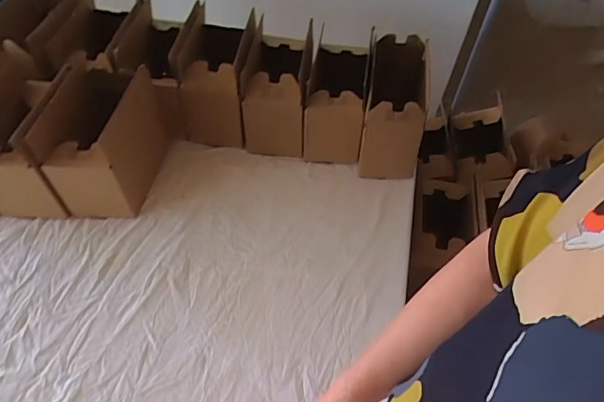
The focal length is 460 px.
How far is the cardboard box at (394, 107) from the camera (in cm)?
88.0
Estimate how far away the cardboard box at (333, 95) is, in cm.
90.9
